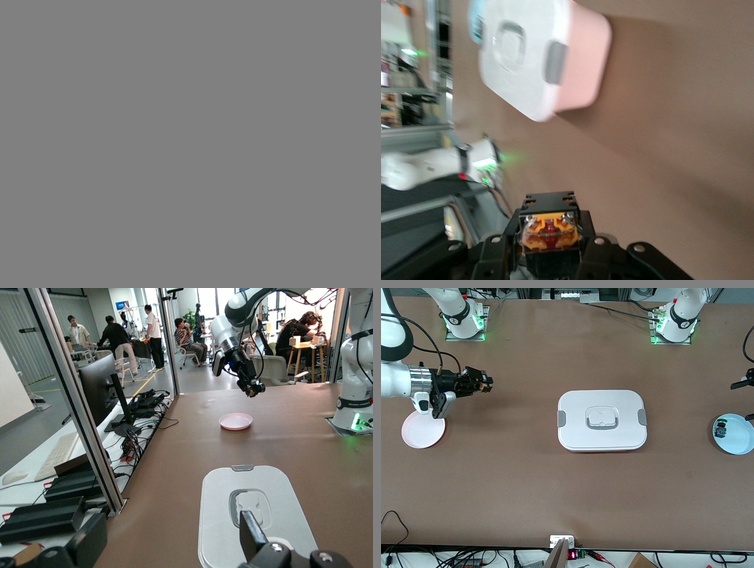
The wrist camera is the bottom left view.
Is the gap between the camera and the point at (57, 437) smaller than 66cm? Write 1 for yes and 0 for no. 0
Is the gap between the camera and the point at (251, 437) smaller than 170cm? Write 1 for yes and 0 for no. 1
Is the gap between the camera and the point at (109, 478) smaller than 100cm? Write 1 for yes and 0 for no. 1
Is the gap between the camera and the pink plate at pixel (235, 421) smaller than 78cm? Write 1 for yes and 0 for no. 0
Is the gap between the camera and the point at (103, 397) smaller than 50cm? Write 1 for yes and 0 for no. 0
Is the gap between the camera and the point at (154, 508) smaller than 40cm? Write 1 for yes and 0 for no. 0
